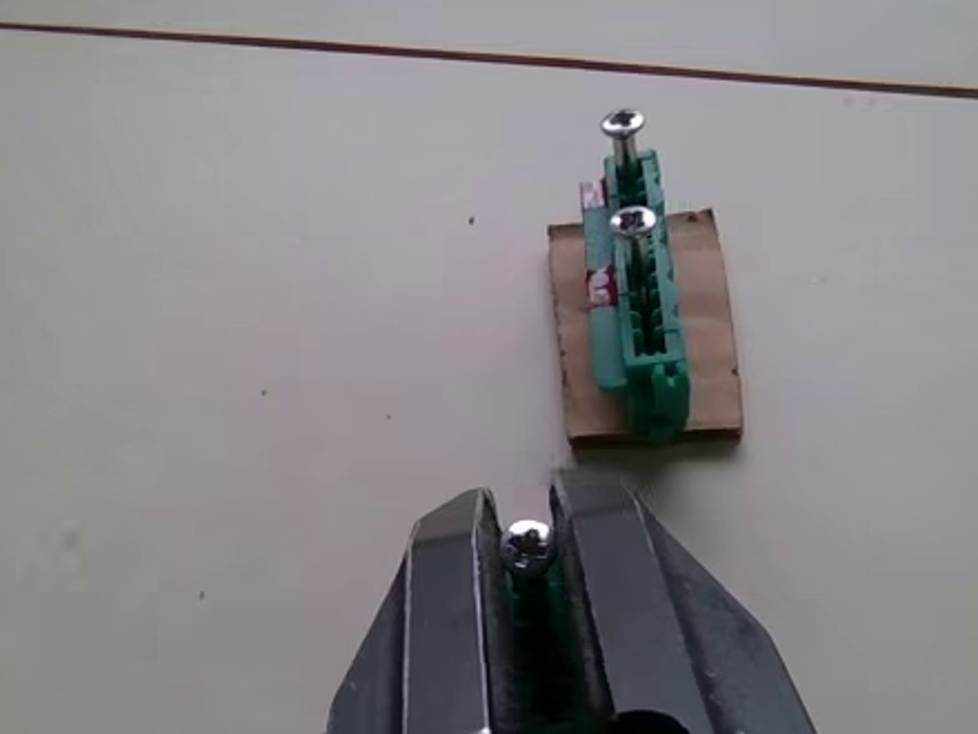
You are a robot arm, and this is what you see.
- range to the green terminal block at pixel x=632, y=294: 0.123m
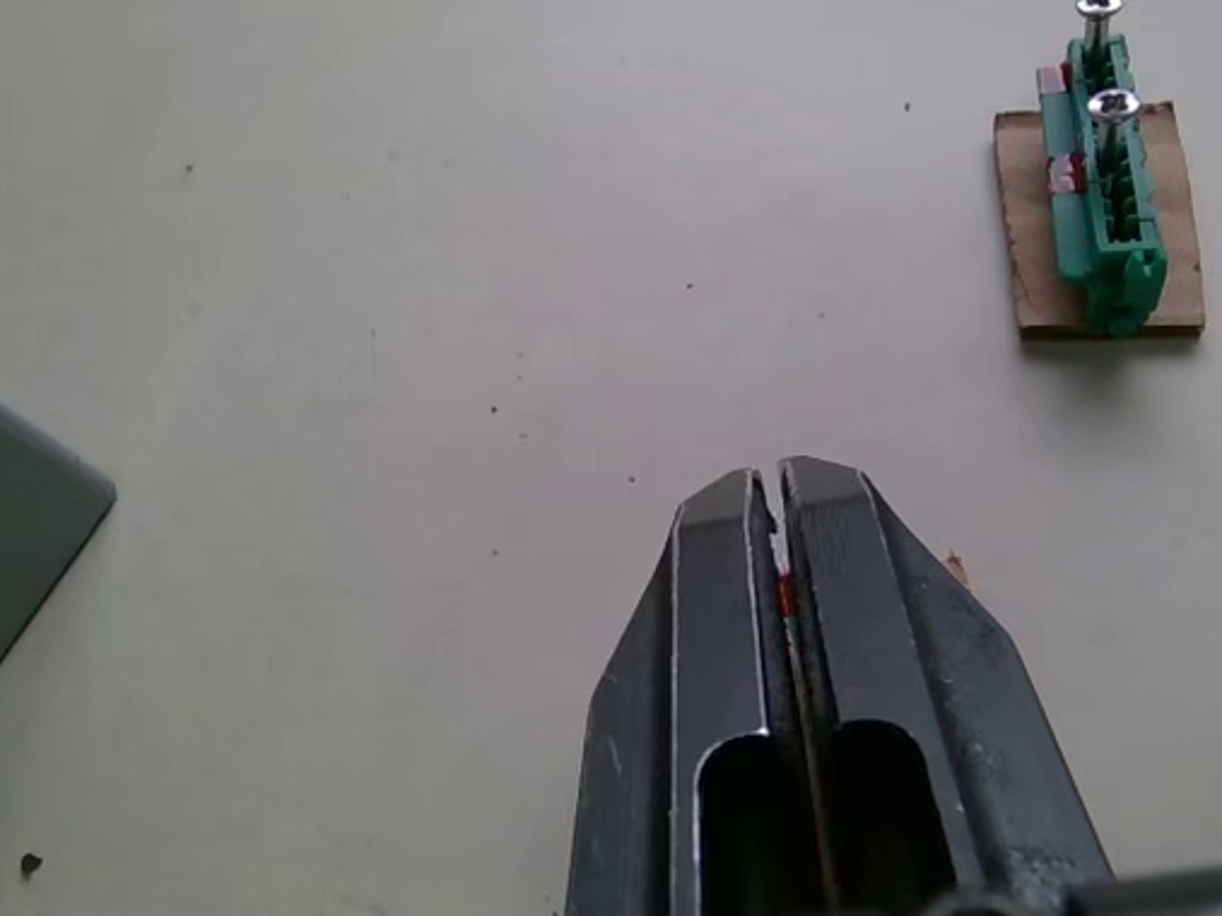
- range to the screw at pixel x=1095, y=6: 0.135m
